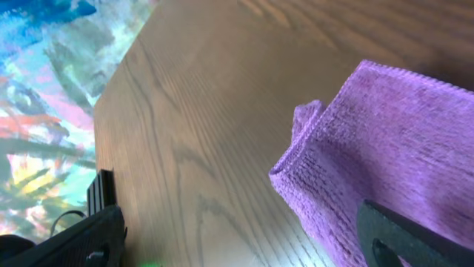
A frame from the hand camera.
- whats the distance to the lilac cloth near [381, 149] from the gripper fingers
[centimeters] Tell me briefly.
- The Euclidean distance from the gripper fingertips to the lilac cloth near [381, 149] is 9.4 centimeters.
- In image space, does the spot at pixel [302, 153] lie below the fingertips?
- No.
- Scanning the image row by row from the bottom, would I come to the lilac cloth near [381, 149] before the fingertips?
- No.
